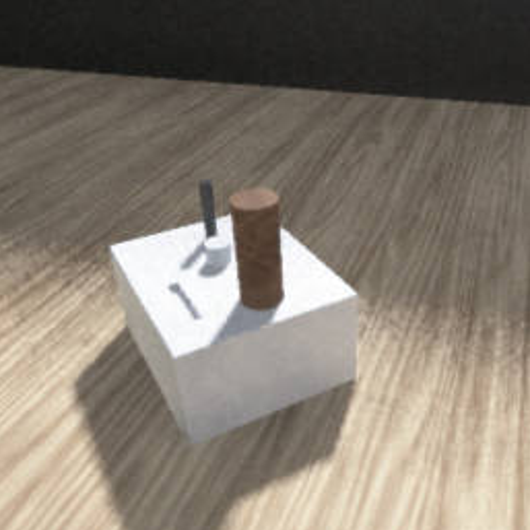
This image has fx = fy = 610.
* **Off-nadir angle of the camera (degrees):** 59
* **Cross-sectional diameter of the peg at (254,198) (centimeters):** 1.7
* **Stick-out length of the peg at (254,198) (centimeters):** 4.1
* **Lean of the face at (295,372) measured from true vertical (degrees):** 0
